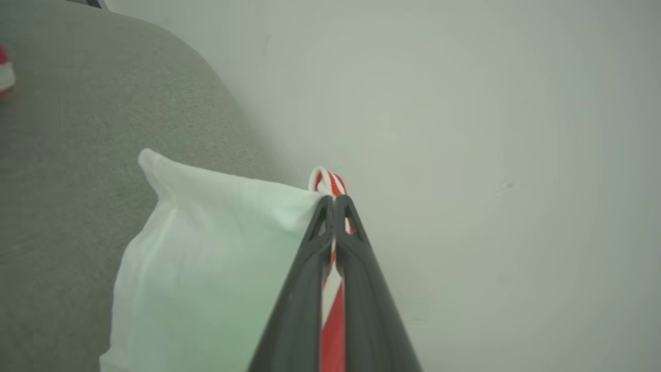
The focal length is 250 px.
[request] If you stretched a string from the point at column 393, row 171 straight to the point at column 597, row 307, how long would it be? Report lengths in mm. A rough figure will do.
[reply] 382 mm
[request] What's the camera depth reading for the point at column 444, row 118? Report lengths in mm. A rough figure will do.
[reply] 377 mm
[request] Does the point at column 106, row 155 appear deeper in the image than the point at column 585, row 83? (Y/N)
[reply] N
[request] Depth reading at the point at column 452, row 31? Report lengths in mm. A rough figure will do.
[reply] 343 mm
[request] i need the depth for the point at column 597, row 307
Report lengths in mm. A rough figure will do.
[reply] 364 mm
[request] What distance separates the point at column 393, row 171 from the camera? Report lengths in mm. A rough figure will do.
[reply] 427 mm
